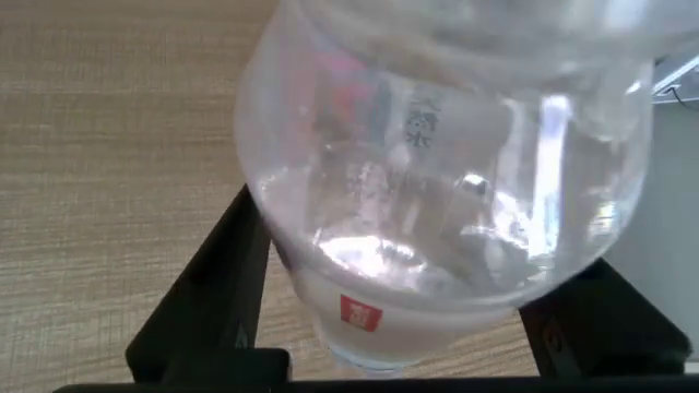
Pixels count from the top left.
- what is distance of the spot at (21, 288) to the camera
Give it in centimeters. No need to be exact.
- 17 cm
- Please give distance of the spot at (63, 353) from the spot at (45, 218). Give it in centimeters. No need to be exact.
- 7 cm
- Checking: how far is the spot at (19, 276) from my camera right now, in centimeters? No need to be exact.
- 17 cm
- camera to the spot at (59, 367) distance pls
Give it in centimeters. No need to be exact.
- 16 cm
